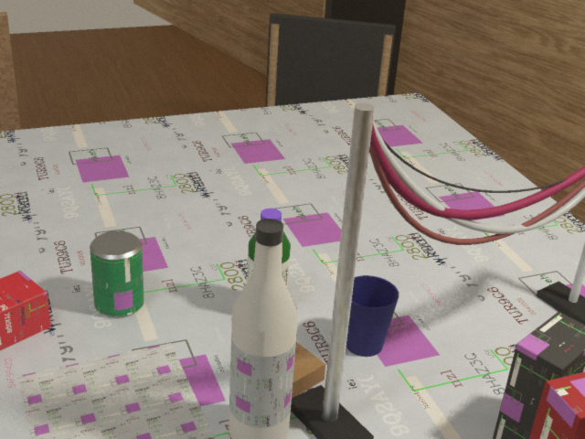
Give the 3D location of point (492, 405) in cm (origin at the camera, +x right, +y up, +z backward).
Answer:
(26.8, -24.9, -111.0)

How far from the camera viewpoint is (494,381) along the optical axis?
1151 mm

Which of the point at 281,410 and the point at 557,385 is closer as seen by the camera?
the point at 557,385

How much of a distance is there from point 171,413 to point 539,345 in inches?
18.33

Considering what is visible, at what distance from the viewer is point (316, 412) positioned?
41.61 inches

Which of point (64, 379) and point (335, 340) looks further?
point (64, 379)

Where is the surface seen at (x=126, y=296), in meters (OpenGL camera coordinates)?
(-0.241, -0.112, -1.204)

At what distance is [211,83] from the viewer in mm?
4458

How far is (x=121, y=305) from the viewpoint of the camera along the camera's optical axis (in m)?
1.209

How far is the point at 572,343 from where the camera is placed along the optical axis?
98.3cm

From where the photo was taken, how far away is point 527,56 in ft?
10.482

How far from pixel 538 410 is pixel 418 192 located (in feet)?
0.919

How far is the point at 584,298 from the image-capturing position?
1.312 meters

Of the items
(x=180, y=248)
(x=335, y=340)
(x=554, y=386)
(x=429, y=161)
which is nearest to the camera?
(x=554, y=386)

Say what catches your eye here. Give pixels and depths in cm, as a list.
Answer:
- bottle (263,344): 92.9 cm

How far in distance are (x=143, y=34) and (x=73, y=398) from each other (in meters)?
4.283

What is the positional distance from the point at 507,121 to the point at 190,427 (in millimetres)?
2610

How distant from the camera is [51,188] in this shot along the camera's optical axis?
1.540 metres
